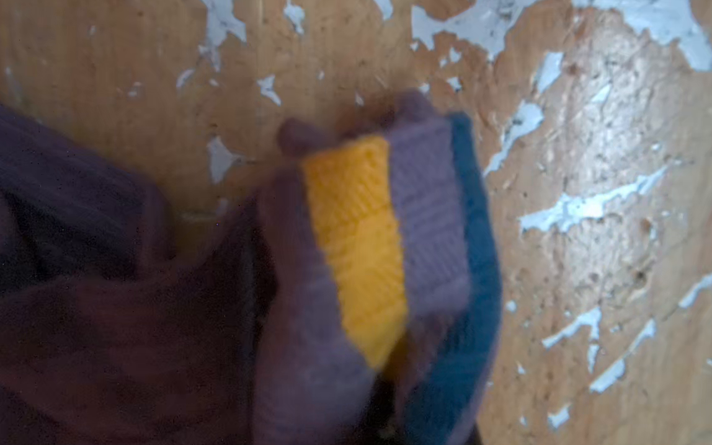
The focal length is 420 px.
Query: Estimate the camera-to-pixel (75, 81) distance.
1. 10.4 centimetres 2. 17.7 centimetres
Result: 1
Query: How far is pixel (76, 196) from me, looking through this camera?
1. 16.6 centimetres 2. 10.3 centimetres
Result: 2
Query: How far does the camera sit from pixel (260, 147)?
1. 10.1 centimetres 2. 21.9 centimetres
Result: 1
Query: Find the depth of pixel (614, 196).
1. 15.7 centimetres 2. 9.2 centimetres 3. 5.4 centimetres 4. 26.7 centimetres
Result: 2
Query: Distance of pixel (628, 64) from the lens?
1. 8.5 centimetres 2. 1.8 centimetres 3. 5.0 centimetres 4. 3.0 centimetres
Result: 1
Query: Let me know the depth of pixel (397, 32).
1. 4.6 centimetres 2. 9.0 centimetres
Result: 2
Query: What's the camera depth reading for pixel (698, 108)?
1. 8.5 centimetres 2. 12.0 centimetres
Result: 1
